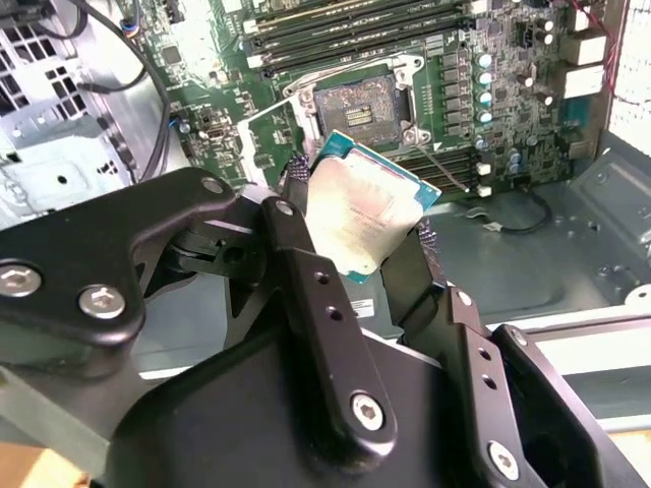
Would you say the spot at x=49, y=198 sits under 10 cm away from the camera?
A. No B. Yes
A.
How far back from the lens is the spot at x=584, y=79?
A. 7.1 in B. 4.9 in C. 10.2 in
C.
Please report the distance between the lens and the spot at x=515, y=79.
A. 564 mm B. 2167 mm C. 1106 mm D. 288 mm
D.
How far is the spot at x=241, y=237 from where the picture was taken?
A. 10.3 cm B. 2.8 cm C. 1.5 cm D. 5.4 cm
A.
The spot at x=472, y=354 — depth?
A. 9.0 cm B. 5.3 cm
A.
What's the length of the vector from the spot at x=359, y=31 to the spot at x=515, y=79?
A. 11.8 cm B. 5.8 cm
A.
